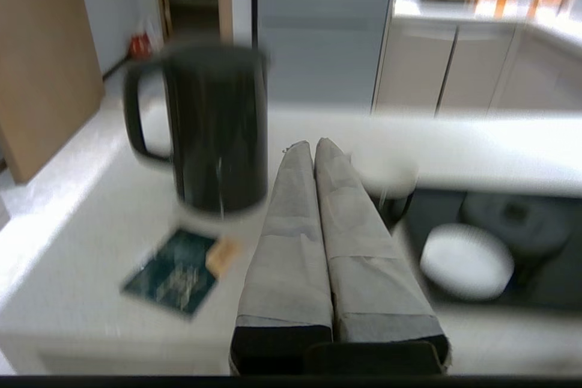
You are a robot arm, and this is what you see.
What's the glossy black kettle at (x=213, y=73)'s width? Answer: 0.183 metres
